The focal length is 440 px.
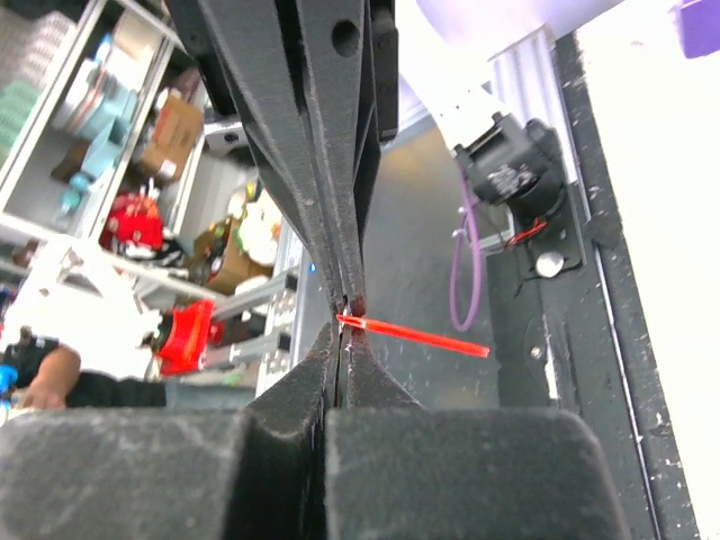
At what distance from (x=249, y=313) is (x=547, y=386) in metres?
0.625

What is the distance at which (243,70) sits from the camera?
11.9cm

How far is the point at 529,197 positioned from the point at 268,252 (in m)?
1.658

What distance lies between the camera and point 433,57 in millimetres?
434

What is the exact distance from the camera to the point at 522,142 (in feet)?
1.378

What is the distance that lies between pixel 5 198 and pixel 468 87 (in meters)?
1.765

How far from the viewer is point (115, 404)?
3.170 ft

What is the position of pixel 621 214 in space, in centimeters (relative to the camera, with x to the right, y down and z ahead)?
(27.5, -6.2, 46.6)

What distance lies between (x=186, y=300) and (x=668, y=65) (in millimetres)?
2094

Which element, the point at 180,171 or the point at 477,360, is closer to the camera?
the point at 477,360

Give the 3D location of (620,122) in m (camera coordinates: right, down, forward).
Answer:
(0.297, -0.174, 0.505)

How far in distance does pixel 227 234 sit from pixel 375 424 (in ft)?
7.285

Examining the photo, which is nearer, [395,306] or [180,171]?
[395,306]

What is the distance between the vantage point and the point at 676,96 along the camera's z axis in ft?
1.545

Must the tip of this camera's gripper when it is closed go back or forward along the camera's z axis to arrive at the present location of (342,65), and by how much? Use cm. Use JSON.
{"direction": "back", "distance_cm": 2.8}

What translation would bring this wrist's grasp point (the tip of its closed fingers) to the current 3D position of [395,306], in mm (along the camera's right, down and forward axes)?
(53, 30, 493)

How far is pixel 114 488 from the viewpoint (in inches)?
1.19

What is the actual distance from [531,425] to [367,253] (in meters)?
0.696

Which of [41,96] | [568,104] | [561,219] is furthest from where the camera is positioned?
[41,96]

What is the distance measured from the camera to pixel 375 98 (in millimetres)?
159

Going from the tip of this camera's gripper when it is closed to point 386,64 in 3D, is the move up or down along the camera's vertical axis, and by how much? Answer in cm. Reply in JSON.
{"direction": "up", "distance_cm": 9.4}

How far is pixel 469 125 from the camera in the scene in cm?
43.6

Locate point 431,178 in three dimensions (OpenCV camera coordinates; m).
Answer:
(0.106, -0.146, 0.688)

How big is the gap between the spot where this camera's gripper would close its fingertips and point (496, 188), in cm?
34.1

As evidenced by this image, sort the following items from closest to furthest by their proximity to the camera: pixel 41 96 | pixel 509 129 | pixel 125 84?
pixel 509 129
pixel 41 96
pixel 125 84

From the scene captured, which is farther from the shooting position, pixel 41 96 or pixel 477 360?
pixel 41 96

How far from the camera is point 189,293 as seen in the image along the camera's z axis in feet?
6.521
